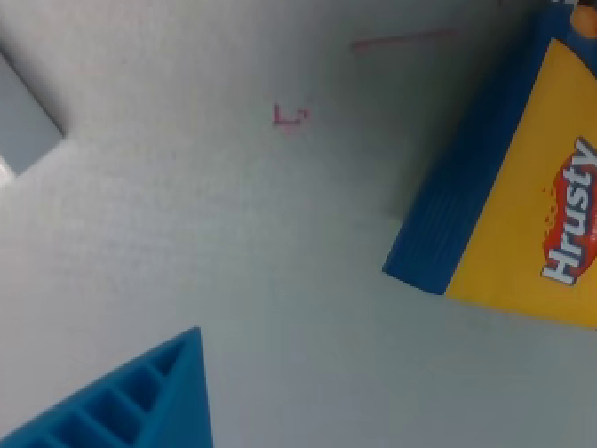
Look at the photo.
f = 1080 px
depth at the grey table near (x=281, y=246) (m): 0.384
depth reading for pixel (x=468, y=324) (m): 0.390
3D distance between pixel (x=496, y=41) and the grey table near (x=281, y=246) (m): 0.103
